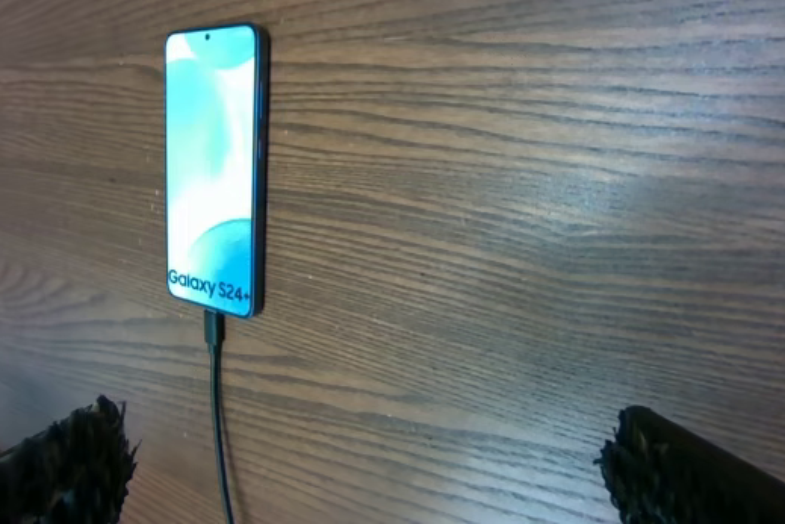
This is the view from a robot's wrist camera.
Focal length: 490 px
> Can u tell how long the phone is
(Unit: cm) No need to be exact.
Estimated 15 cm.
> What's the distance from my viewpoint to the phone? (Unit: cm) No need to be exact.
It's roughly 26 cm from the lens.
